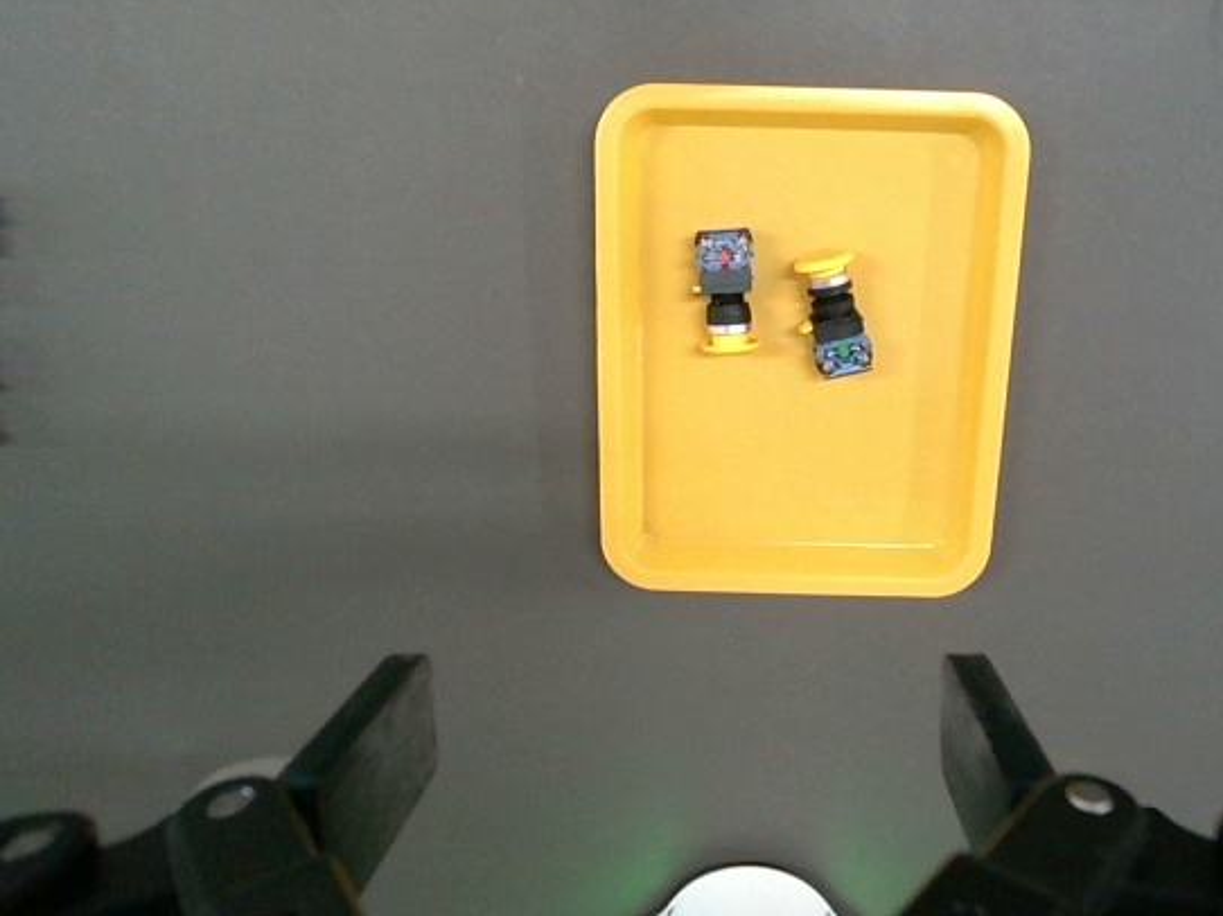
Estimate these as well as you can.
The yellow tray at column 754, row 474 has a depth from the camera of 0.611 meters.
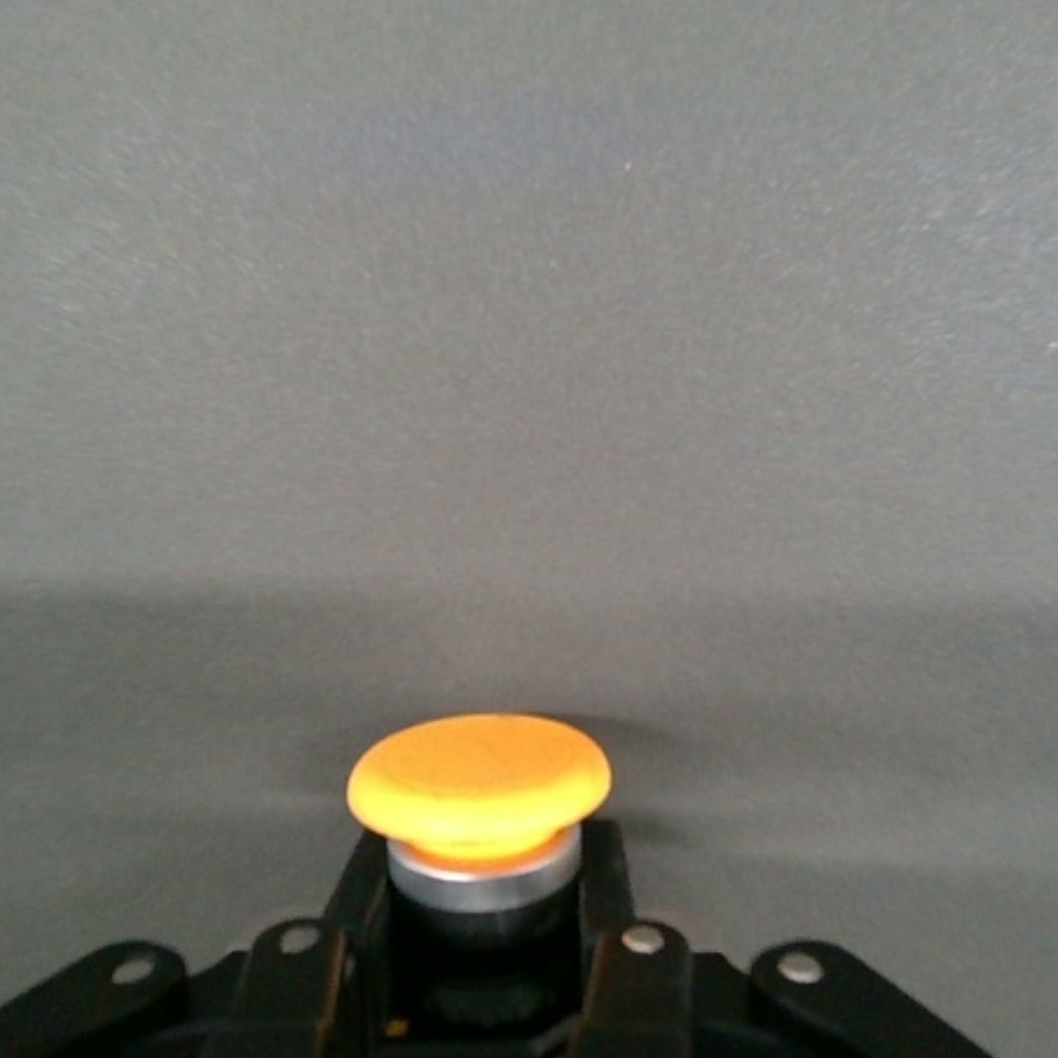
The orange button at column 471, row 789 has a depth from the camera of 0.133 meters.
